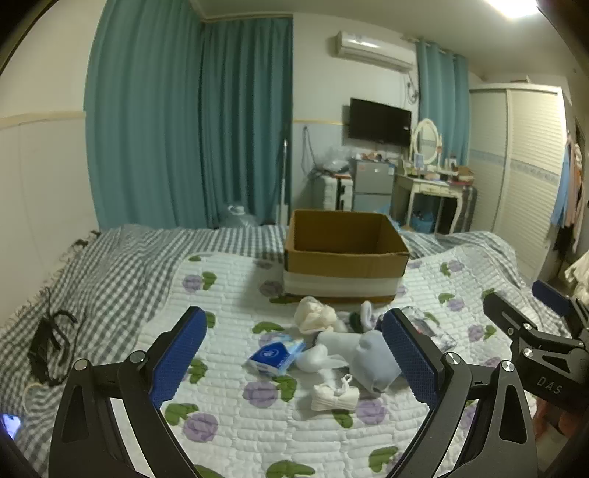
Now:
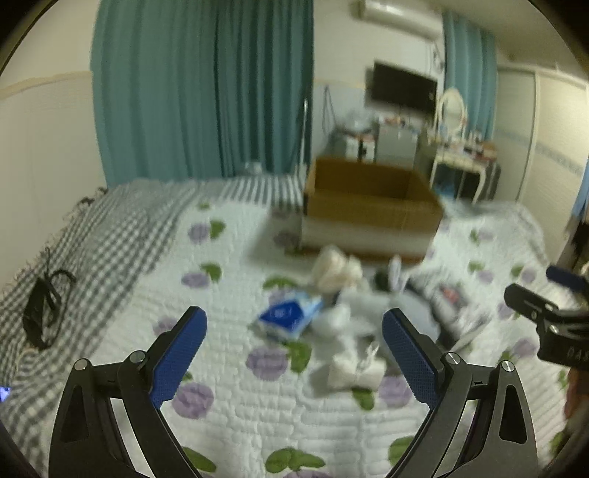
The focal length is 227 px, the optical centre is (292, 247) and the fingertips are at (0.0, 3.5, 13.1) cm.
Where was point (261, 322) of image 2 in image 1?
[254, 362]
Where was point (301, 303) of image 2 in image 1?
[286, 344]
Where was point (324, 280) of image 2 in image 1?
[305, 324]
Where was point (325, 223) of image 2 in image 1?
[304, 273]
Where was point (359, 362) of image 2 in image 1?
[336, 390]
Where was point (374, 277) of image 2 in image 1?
[348, 319]
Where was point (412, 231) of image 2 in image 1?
[381, 275]
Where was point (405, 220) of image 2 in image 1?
[375, 265]
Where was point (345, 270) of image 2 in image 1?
[322, 314]
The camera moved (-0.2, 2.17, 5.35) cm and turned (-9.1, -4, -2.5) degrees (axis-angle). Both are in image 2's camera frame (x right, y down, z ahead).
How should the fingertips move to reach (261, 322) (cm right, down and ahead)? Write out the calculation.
In image 1: (254, 362)
Lens distortion: too large to triangulate
Depth by eye ~ 24.7 cm
Right of the camera ~ -3.4 cm
Down from the camera ~ 8.6 cm
From the fingertips = (right, down, depth) - fingertips = (-3.4, 8.6, 24.7) - (0.0, 3.5, 13.1) = (-3.4, 5.1, 11.6) cm
Would closing now pinch that exact spot? no
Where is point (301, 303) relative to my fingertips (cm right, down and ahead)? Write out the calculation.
In image 1: (286, 344)
Lens distortion: small
Corrected for the turn = (286, 344) rotated by (9.1, 4, 2.5) degrees = (299, 304)
Shift in x = 299 - 301 = -2 px, too small to triangulate
Depth by eye ~ 26.1 cm
Right of the camera ~ 1.1 cm
Down from the camera ~ 6.6 cm
From the fingertips = (right, down, depth) - fingertips = (1.1, 6.6, 26.1) - (0.0, 3.5, 13.1) = (1.1, 3.1, 13.0) cm
Would closing now pinch that exact spot? no
